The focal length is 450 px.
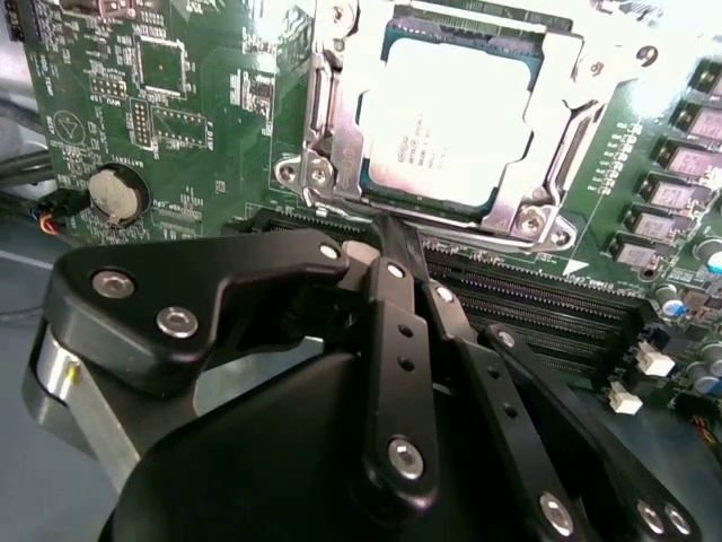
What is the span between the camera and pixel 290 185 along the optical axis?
15.7cm

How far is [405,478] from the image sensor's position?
0.202 feet

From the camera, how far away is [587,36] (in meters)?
0.12

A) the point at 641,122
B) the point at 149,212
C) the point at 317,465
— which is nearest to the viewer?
the point at 317,465

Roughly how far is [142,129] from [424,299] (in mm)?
116

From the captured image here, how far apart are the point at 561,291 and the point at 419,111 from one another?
0.264 feet

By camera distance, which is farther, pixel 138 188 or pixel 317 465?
pixel 138 188

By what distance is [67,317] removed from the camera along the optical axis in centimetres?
6.8

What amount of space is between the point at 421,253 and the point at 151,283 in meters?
0.09

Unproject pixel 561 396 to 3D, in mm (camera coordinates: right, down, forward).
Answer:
(48, 31, 106)

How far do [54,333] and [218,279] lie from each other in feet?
0.09

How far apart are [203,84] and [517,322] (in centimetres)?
13.8

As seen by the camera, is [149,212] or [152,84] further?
[149,212]

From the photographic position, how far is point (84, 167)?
172 mm

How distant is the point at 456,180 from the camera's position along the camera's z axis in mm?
137

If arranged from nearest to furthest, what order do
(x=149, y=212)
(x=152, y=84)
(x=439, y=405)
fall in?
1. (x=439, y=405)
2. (x=152, y=84)
3. (x=149, y=212)

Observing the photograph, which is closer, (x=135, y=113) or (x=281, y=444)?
(x=281, y=444)

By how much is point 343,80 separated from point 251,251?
0.06 metres

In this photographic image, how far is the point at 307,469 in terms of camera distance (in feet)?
0.21

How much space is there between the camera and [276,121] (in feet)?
0.48

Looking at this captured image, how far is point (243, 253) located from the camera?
0.10 m

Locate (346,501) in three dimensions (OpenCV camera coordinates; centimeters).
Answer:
(-0.2, 3.3, 6.3)

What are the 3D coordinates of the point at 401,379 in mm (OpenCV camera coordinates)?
(7, 20, 79)
